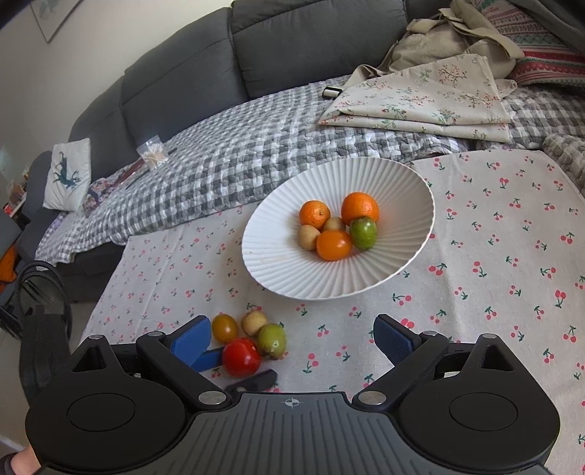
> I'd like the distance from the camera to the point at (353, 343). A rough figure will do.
About 9 in from the camera.
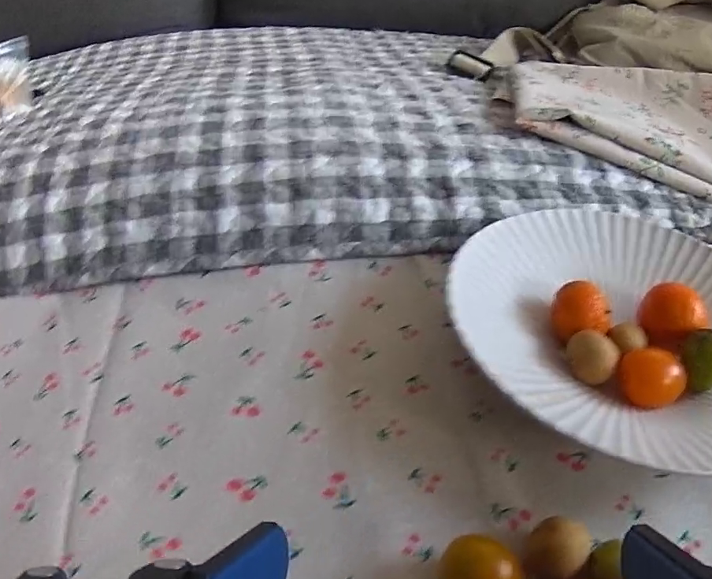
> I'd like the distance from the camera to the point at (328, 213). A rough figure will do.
About 15 in from the camera.
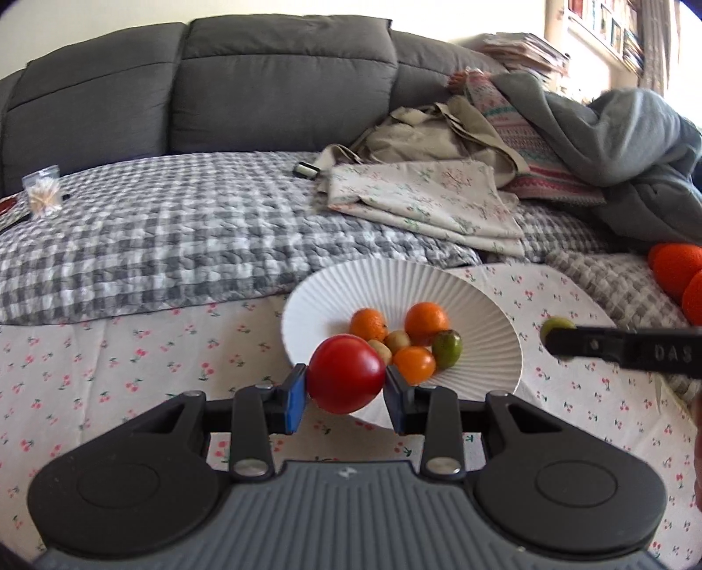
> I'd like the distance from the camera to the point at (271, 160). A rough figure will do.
About 26 in from the camera.
